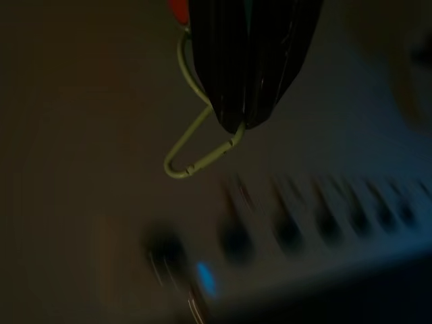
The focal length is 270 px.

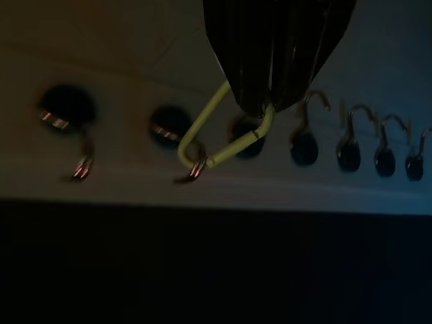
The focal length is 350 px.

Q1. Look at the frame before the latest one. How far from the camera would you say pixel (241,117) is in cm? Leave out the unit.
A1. 9.1

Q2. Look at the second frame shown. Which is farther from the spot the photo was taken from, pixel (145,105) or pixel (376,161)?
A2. pixel (376,161)

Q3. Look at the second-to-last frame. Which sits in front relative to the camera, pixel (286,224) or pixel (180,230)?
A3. pixel (180,230)

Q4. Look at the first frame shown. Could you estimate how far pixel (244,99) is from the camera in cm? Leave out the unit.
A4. 8.4

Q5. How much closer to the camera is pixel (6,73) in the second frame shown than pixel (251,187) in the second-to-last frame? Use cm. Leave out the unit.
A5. 5.3

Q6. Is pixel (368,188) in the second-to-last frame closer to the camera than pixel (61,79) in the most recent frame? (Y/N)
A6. N

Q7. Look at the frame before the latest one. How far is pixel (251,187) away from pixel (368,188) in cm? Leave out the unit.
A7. 12.9

